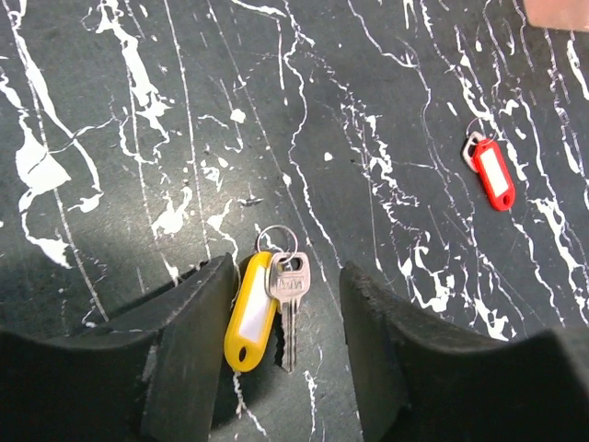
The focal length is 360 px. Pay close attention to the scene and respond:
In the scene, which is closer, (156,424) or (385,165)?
(156,424)

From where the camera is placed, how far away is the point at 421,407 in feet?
0.203

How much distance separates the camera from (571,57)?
0.298 m

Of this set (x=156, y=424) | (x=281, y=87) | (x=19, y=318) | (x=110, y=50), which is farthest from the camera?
(x=281, y=87)

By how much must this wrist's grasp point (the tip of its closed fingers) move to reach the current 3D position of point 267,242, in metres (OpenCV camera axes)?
(-0.007, -0.010, 0.012)

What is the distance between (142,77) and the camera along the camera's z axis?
0.146m

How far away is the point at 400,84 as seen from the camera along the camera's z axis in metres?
0.209

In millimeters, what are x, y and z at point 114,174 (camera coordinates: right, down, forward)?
(-66, -19, 137)

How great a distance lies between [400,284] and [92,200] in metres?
0.151

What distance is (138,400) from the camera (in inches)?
2.35

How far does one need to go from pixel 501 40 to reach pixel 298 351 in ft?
0.851

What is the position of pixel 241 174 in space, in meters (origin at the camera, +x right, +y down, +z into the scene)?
(-0.020, -0.022, 0.160)

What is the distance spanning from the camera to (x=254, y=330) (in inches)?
5.65

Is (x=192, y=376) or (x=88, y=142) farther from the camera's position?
(x=88, y=142)

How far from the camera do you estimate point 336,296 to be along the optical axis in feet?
0.570

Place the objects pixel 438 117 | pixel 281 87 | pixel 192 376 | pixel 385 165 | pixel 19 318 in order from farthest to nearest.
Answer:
1. pixel 438 117
2. pixel 385 165
3. pixel 281 87
4. pixel 19 318
5. pixel 192 376

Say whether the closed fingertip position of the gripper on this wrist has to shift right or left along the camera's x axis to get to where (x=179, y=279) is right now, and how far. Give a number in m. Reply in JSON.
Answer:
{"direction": "left", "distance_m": 0.041}

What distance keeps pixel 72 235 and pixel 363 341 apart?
0.350 ft

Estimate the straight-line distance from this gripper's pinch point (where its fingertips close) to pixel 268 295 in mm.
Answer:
13

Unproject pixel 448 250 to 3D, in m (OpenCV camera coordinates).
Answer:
(0.094, 0.016, 0.210)

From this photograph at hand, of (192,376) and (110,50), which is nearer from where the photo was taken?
(192,376)

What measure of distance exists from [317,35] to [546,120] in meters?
0.201

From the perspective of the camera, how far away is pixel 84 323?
0.419ft

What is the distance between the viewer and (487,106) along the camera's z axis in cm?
24.2

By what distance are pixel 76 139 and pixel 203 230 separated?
58mm

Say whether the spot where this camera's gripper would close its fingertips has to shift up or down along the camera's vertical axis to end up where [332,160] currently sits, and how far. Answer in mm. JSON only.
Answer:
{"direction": "up", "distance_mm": 50}
